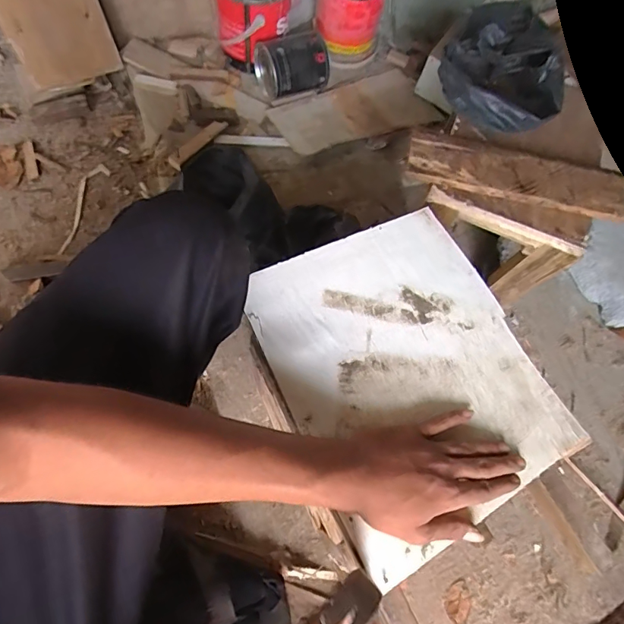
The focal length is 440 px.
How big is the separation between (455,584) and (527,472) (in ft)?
0.966

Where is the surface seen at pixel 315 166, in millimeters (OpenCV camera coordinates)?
(7, -284, 848)

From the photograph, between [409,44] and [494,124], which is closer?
[494,124]

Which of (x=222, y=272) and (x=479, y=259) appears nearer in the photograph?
(x=222, y=272)

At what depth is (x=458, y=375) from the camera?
0.464m

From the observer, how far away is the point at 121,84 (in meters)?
0.931

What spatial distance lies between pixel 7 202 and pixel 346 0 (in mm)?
788

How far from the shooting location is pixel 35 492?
25.3cm

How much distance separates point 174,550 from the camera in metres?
0.553

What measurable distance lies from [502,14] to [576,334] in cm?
54.2

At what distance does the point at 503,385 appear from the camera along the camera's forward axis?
466 mm

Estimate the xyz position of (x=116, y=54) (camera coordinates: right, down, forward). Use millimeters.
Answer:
(-433, -571, 945)

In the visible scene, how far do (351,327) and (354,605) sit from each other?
242 mm

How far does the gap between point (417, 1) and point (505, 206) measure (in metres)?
0.693

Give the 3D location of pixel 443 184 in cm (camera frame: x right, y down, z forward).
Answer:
(18.3, -17.7, 60.9)

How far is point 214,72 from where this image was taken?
3.007 feet

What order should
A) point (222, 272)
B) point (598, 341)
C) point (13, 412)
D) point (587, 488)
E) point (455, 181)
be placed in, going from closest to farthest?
point (13, 412), point (222, 272), point (455, 181), point (587, 488), point (598, 341)

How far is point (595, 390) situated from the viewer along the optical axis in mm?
761

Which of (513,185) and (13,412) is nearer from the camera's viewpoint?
(13,412)

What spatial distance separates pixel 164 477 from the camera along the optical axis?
11.15 inches

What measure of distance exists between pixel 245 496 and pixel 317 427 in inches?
4.41

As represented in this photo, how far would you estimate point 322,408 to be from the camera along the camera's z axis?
16.89 inches

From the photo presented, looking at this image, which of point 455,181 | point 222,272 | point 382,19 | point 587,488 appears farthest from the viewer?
point 382,19
